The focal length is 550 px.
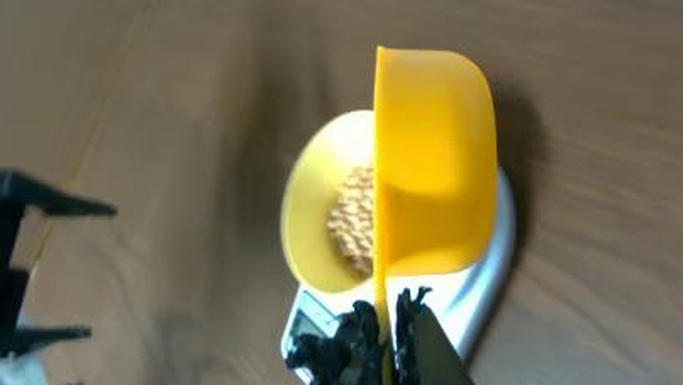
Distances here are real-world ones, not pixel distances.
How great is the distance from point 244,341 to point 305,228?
18.7cm

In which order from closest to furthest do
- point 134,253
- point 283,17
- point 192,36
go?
1. point 283,17
2. point 134,253
3. point 192,36

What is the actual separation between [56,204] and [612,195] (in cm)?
40.5

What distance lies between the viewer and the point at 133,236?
762 millimetres

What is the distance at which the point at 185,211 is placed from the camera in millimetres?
674

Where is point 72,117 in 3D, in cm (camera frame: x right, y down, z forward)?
(-47.1, -13.2, 98.1)

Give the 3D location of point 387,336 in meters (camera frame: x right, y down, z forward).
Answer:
(0.007, 0.023, 0.088)

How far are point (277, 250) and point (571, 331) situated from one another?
0.288m

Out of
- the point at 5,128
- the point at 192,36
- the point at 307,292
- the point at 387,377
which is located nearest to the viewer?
the point at 387,377

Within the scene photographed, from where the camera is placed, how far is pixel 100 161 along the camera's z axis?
3.032ft

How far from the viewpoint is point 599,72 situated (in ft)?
1.084

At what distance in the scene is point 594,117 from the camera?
0.327 meters

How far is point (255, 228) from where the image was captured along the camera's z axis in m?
0.558

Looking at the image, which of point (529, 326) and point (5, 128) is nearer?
point (529, 326)

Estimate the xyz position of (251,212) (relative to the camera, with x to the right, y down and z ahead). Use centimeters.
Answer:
(-9.1, 2.0, 57.1)

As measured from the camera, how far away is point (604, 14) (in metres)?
0.336

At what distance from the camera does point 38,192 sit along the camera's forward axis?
0.441m

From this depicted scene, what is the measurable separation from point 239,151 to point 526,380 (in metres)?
0.400

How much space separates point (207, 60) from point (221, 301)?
1.097 feet

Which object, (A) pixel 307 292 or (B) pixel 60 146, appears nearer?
(A) pixel 307 292

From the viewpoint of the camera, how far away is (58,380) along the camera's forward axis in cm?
81.9

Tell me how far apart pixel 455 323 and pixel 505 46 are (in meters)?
0.198
